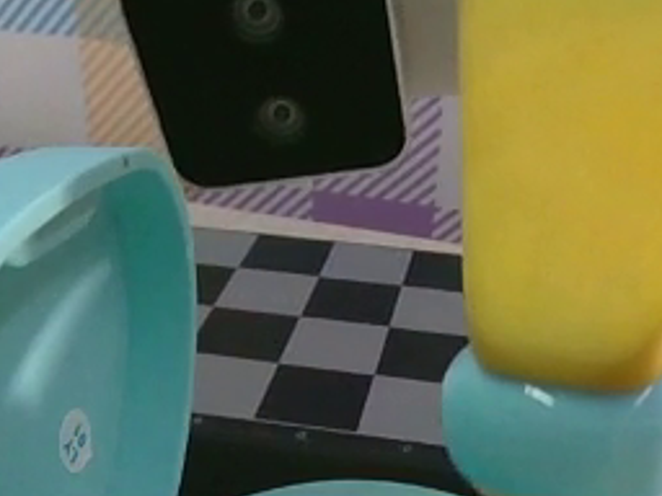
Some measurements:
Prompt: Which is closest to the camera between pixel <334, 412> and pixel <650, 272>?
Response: Pixel <650, 272>, I think.

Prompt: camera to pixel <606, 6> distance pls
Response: 0.081 m.

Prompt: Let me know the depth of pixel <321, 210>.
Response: Somewhere near 0.732 m.

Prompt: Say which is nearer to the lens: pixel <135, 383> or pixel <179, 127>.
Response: Pixel <135, 383>, I think.

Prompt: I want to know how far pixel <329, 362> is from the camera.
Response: It's roughly 0.416 m from the lens.

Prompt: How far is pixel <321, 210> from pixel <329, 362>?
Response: About 0.325 m, straight-line.

